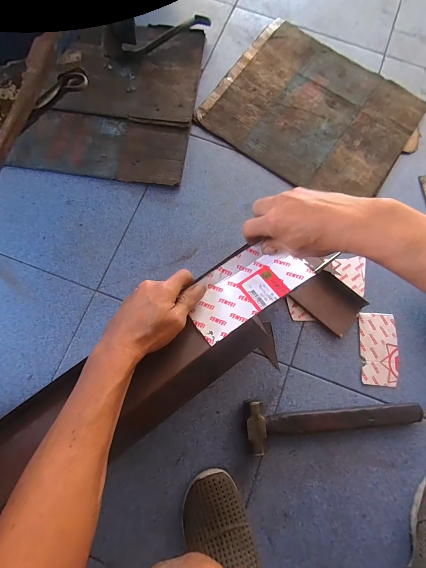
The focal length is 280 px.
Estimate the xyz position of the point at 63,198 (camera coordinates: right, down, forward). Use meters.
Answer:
(-0.316, -0.181, 0.588)

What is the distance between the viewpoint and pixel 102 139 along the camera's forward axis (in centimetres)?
61.4

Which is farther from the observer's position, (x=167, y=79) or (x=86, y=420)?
(x=167, y=79)

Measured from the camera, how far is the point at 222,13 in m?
0.720

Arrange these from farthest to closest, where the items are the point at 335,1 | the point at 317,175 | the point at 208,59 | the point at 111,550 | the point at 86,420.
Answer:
the point at 335,1 → the point at 208,59 → the point at 317,175 → the point at 111,550 → the point at 86,420

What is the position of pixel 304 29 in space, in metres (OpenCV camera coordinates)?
(0.233, -0.649, 0.710)

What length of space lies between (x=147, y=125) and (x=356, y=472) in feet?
2.643

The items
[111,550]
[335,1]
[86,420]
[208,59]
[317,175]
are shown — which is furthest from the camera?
[335,1]

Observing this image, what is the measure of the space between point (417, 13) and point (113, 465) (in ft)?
4.271

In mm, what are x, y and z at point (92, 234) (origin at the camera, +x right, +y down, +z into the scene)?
(-247, -101, 571)

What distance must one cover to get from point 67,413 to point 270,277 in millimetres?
269

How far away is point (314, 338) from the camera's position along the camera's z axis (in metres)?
0.538

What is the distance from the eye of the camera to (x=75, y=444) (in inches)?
9.48

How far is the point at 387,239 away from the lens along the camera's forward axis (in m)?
0.241

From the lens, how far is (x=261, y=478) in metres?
0.488

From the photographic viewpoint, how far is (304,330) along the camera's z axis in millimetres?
542

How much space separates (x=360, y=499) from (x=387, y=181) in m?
0.632

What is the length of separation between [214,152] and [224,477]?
0.632 metres

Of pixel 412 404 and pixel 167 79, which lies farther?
pixel 167 79

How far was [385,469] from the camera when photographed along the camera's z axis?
19.39 inches

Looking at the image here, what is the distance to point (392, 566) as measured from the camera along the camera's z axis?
46.1cm

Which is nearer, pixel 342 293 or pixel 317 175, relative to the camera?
pixel 342 293

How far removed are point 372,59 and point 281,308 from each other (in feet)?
2.270
